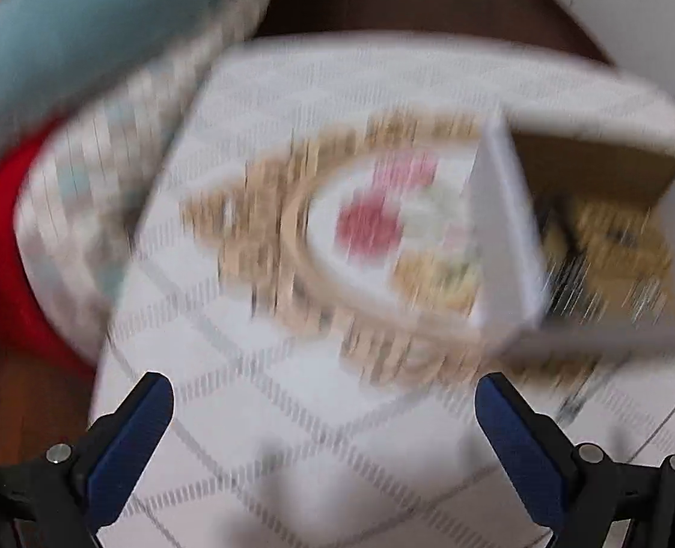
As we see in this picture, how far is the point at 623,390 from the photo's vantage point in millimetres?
173

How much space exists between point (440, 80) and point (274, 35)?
1.145 m

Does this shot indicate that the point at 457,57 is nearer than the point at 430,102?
No

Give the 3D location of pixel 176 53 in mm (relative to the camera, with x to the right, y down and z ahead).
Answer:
(-192, -267, 356)

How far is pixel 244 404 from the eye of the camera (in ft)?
0.642

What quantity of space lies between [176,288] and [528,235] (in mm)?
211

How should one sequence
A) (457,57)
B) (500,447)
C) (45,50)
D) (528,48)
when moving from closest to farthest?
(500,447)
(45,50)
(457,57)
(528,48)

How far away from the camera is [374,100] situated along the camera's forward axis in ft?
0.963

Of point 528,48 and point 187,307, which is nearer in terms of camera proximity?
point 187,307

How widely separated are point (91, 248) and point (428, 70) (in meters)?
0.347

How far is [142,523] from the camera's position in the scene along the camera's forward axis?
0.164 metres

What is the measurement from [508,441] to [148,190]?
0.349m

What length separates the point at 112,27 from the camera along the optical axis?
0.260 metres

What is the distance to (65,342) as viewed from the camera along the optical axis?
1.000ft

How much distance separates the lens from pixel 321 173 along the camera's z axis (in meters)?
0.261

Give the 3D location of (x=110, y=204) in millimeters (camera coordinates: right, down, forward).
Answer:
(-202, -62, 281)

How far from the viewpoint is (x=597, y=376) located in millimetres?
180

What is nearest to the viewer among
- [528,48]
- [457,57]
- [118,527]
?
[118,527]

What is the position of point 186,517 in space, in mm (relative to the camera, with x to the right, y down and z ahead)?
(-86, 142, 167)

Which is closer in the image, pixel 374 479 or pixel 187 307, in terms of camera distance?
pixel 374 479

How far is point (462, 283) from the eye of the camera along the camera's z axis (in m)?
0.215

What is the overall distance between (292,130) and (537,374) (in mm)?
254
